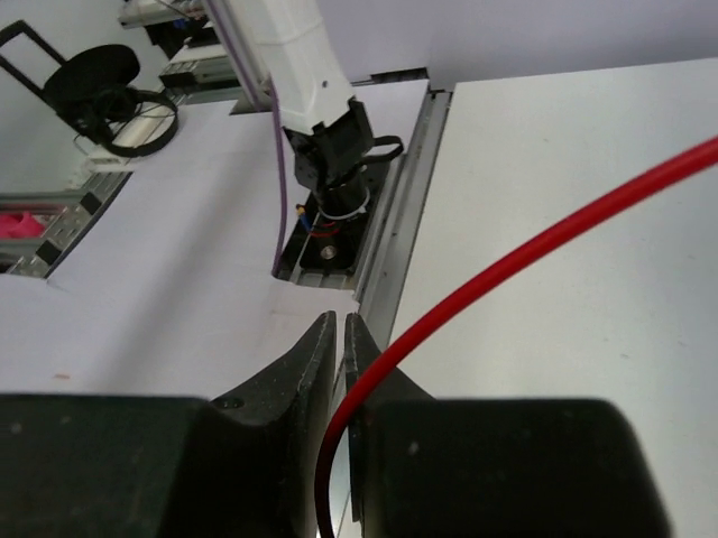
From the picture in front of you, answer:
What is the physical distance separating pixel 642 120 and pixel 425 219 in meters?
0.291

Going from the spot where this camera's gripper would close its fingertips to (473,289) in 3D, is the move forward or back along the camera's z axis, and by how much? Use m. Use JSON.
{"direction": "back", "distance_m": 0.077}

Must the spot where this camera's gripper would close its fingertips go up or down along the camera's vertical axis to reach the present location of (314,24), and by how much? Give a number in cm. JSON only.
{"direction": "up", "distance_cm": 23.9}

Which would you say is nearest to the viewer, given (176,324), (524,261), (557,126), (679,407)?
(524,261)

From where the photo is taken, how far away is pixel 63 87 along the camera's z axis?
1.274 m

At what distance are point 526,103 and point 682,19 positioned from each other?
21.5 centimetres

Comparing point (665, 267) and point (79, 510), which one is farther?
point (665, 267)

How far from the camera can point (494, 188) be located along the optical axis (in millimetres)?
521

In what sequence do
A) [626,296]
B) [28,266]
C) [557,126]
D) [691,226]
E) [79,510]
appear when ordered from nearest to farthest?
[79,510] < [626,296] < [691,226] < [557,126] < [28,266]

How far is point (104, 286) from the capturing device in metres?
0.605

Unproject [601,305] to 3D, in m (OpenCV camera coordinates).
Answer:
(0.219, 0.027, 0.394)

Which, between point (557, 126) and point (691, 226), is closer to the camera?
point (691, 226)

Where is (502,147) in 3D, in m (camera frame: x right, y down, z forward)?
(0.183, -0.165, 0.563)

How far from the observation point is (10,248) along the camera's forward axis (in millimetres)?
679

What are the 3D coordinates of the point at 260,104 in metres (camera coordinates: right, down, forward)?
(-0.178, -0.309, 0.789)

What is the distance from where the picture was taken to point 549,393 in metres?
0.359

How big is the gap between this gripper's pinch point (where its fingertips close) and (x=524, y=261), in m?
0.090

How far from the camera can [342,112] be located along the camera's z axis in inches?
17.13

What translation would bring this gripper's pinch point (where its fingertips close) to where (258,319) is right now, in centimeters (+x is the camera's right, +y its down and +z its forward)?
(-10.6, 3.3, 34.2)

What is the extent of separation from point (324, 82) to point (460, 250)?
0.220 m

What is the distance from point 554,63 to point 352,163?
1.327ft

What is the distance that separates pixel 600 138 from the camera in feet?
1.722

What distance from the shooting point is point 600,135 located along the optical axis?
1.735 ft

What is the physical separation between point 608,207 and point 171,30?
4.964 feet

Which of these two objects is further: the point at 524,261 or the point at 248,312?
the point at 248,312

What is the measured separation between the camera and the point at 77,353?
0.538m

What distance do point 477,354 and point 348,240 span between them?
0.678 ft
